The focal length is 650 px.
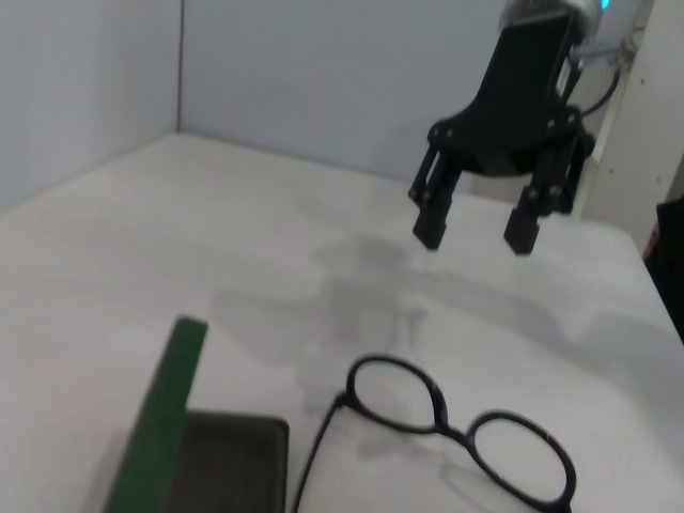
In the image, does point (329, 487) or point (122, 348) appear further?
point (122, 348)

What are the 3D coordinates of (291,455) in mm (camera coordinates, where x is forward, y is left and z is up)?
(360, 24, -108)

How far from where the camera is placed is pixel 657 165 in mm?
1626

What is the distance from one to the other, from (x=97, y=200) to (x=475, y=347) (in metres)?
0.390

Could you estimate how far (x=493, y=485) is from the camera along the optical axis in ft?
1.193

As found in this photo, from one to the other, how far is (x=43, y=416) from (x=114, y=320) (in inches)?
4.19

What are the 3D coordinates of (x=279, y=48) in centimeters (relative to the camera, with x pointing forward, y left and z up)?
(78.7, 6.6, 25.4)

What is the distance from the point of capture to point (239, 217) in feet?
2.154

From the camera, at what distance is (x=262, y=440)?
1.132 feet

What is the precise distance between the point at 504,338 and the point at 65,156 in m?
0.451

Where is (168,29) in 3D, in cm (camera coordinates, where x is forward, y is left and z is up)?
(78.9, 20.0, 27.7)

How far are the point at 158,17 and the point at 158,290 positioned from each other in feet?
1.323

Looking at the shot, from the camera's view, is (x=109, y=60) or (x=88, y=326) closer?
(x=88, y=326)

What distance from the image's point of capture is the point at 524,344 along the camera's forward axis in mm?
509

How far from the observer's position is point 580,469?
1.267ft

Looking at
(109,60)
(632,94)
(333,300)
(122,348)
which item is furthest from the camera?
(632,94)

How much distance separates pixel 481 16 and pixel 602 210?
3.646 ft

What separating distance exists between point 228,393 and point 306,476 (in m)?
0.082

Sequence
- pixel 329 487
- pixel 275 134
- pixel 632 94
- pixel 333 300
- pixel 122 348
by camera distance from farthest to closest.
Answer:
pixel 632 94 → pixel 275 134 → pixel 333 300 → pixel 122 348 → pixel 329 487

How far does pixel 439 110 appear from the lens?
0.777 metres

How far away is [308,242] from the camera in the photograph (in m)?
0.626

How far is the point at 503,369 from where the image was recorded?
18.60 inches
